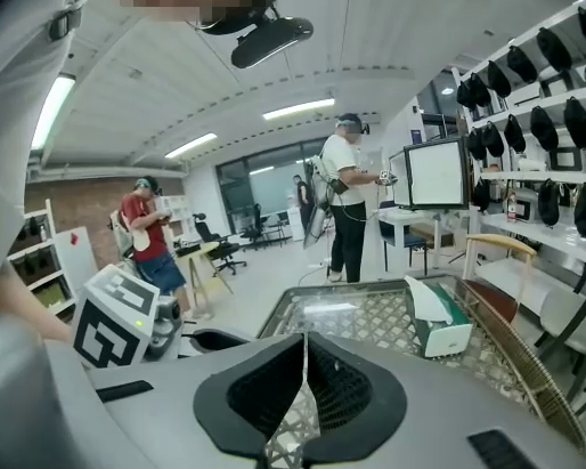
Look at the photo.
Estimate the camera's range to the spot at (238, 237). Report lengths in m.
4.767
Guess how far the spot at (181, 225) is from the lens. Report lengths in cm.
448.1
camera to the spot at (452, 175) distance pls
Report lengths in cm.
79.3
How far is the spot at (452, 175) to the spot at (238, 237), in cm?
470.4
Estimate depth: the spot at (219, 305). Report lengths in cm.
192.3
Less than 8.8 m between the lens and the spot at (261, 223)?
yes
